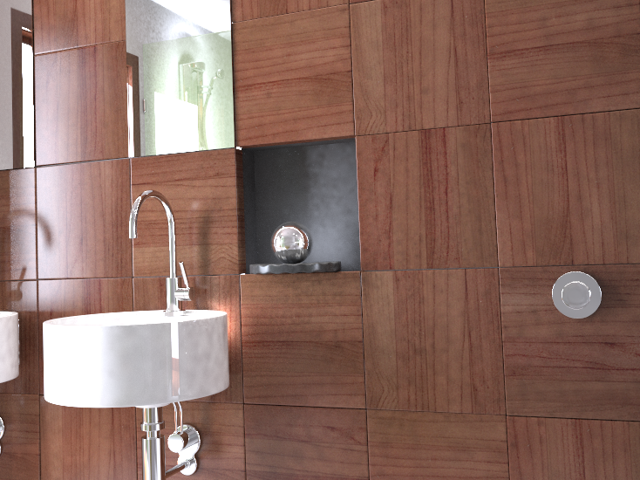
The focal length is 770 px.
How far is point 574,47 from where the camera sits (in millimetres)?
1640

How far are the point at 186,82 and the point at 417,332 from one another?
2.83 ft

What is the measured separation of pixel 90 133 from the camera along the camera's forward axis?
82.3 inches

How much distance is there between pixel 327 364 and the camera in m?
1.84

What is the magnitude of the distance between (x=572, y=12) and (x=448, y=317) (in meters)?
0.71

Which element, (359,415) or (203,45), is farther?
(203,45)

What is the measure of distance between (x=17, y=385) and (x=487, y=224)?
138cm

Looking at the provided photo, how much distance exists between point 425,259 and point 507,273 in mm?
183

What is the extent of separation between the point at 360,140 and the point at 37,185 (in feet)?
3.15

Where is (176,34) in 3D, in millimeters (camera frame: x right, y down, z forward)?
(-375, -536, 1989)

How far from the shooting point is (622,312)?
161 centimetres

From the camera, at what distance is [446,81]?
5.71 ft

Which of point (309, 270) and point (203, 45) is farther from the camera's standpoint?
point (203, 45)

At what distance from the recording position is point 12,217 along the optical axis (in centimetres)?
218

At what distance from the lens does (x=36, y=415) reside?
215 cm

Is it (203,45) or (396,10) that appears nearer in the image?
(396,10)

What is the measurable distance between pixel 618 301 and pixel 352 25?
0.86 m

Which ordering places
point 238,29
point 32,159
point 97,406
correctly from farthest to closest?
point 32,159, point 238,29, point 97,406

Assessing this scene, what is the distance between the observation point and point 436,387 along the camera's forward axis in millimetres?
1750

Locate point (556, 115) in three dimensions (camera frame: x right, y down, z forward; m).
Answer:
(0.51, -0.27, 1.65)

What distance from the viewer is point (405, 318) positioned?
178 centimetres

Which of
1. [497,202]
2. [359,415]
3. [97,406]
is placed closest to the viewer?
[97,406]

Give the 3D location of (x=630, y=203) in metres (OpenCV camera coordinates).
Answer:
(0.64, -0.07, 1.60)
